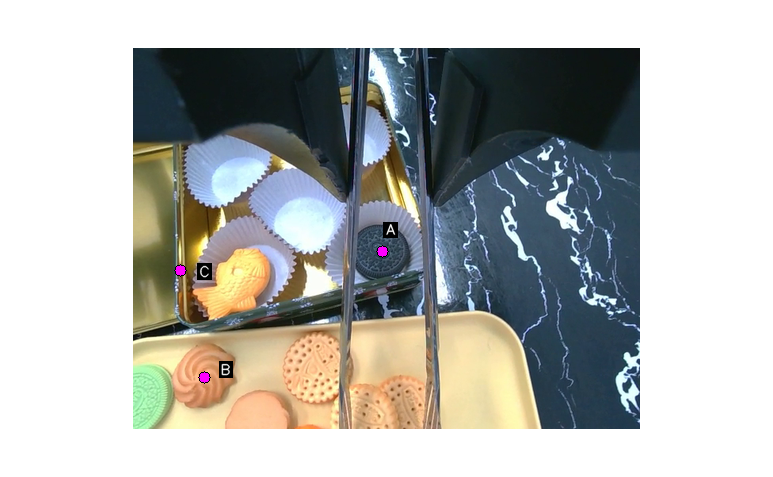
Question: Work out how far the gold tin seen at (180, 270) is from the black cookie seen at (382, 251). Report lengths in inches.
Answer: 5.5

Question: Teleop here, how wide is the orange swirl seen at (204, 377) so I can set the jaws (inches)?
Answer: 1.5

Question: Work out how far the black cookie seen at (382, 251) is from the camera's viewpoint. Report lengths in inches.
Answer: 9.6

